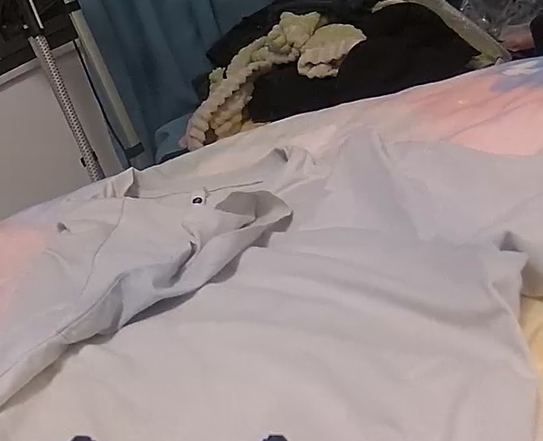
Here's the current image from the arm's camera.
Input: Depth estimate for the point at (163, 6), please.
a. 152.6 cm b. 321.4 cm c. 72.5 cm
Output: a.
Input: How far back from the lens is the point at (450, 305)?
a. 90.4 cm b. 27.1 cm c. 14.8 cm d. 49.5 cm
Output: b.
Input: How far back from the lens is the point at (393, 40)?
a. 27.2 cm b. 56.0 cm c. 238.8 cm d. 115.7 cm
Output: d.
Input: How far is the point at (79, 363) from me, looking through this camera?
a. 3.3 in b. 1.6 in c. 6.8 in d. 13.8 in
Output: d.
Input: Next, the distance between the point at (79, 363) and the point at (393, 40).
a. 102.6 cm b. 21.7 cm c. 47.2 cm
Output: a.
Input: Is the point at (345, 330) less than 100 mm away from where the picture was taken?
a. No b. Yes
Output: a.
